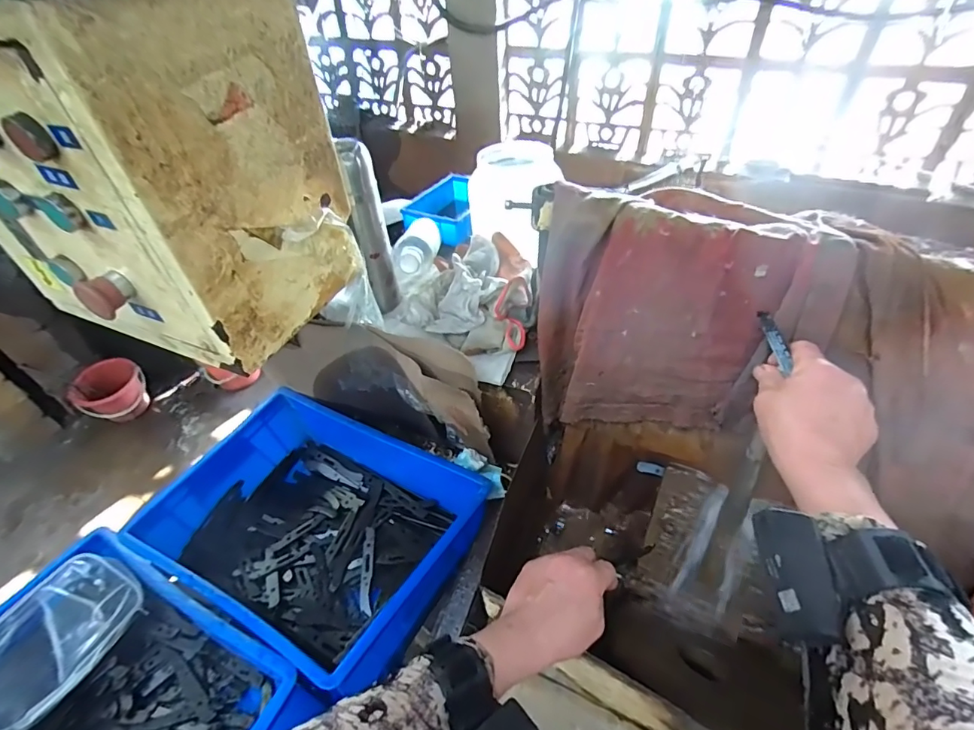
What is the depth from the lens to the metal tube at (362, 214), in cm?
66.2
